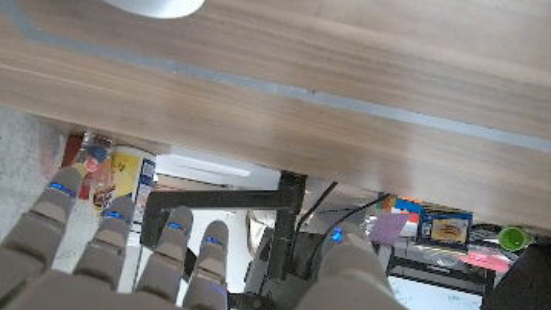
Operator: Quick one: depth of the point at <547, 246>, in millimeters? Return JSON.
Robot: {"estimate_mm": 924}
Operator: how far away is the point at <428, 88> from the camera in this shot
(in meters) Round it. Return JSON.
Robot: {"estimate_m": 0.26}
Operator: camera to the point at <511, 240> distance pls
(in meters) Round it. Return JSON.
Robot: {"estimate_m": 0.83}
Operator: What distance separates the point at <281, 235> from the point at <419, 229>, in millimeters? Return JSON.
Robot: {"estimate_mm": 363}
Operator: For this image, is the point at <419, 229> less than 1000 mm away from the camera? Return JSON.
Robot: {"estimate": true}
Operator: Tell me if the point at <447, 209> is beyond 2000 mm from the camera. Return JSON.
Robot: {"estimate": false}
